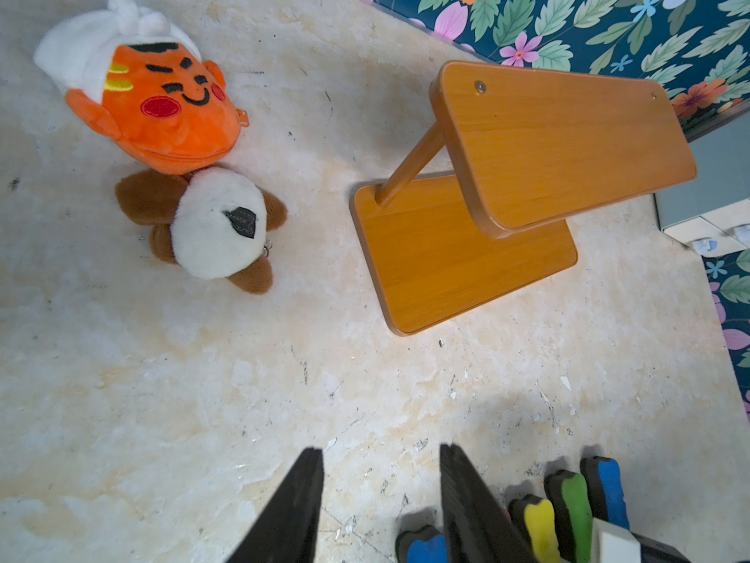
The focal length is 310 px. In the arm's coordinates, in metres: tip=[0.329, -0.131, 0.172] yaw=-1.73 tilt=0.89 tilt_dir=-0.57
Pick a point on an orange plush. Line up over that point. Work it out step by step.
Orange plush: at (160, 106)
Where the gripper would land: (291, 423)
Gap right in the picture ≈ -0.103 m
Gap up in the picture ≈ 0.171 m
Picture right, in the arm's axes = (cos(yaw), sin(yaw)) = (cos(-1.73), sin(-1.73)) = (-0.159, -0.987)
Picture up, in the arm's axes = (-sin(yaw), cos(yaw)) = (0.987, -0.159)
Move = gap right * picture right + gap up * picture up = -0.103 * (-0.159, -0.987) + 0.171 * (0.987, -0.159) = (0.185, 0.074) m
Goal = tip + move = (0.329, -0.131) + (0.185, 0.074) = (0.514, -0.057) m
Length of the move = sqrt(0.185^2 + 0.074^2) = 0.199 m
Lined up already (within 0.02 m)? 0.199 >= 0.02, so no
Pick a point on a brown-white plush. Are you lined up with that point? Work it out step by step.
Brown-white plush: at (219, 228)
Where the gripper would land: (291, 423)
Gap right in the picture ≈ -0.064 m
Gap up in the picture ≈ 0.116 m
Picture right, in the arm's axes = (cos(yaw), sin(yaw)) = (cos(-1.73), sin(-1.73)) = (-0.159, -0.987)
Picture up, in the arm's axes = (-sin(yaw), cos(yaw)) = (0.987, -0.159)
Move = gap right * picture right + gap up * picture up = -0.064 * (-0.159, -0.987) + 0.116 * (0.987, -0.159) = (0.125, 0.045) m
Goal = tip + move = (0.329, -0.131) + (0.125, 0.045) = (0.454, -0.086) m
Length of the move = sqrt(0.125^2 + 0.045^2) = 0.133 m
Lined up (within 0.02 m)? 0.133 >= 0.02, so no
